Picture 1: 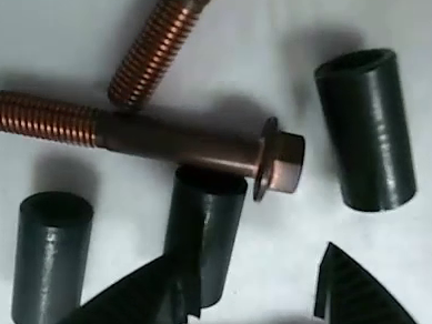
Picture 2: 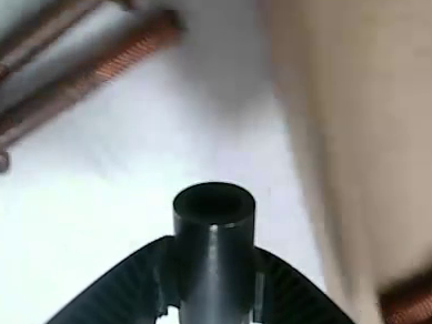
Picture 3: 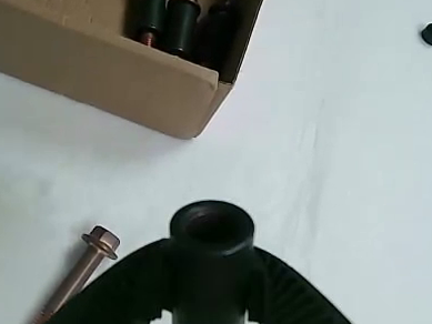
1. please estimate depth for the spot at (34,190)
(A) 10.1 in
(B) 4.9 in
A
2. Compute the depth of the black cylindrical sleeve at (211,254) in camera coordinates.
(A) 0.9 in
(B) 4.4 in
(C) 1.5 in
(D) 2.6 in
B
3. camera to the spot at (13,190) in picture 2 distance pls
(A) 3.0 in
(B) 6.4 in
B
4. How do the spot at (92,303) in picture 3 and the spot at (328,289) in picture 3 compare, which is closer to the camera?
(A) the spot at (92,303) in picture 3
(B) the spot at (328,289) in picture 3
A
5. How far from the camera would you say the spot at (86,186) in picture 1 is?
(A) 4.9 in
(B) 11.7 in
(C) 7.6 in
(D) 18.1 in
A
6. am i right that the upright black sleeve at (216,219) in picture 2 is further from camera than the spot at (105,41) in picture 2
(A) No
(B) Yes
A
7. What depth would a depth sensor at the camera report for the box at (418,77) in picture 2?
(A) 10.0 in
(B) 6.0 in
B
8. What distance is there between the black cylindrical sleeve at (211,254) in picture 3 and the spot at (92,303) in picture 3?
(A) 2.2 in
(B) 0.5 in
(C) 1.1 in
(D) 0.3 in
C
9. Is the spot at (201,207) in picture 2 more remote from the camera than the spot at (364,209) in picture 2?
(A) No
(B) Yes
A
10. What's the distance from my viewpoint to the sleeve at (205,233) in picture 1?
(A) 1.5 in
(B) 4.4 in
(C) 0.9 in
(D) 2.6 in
B
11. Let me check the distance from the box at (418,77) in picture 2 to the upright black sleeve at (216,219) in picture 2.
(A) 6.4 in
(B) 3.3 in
B
